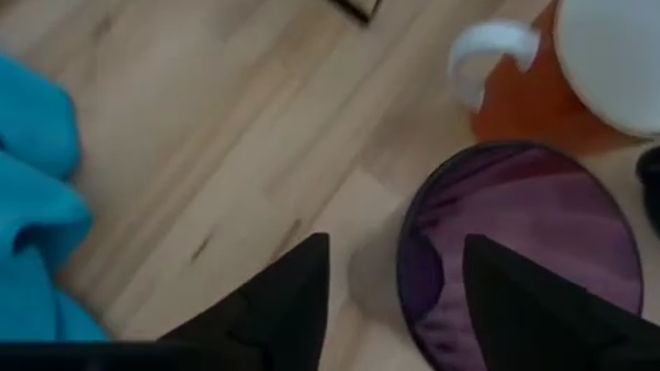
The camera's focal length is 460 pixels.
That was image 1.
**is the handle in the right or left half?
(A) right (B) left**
(A) right

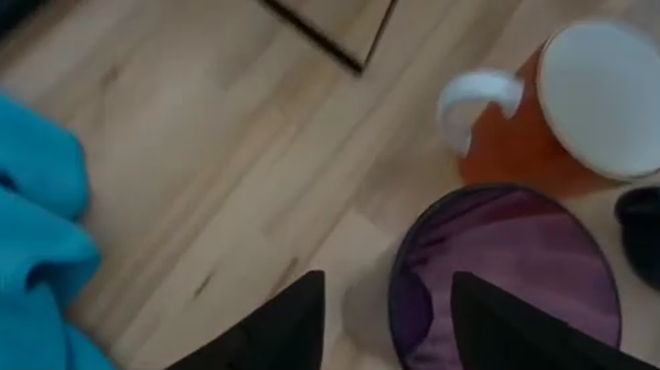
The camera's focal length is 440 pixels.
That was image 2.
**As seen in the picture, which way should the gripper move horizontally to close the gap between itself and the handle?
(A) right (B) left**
(A) right

